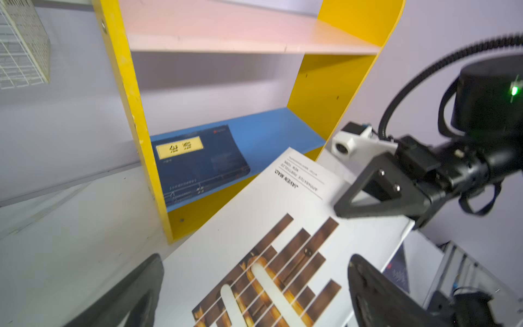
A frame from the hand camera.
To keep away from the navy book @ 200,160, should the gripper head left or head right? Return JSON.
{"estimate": "right"}

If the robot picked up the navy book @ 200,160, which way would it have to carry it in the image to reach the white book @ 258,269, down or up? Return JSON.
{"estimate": "down"}

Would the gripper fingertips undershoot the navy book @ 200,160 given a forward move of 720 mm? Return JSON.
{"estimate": false}

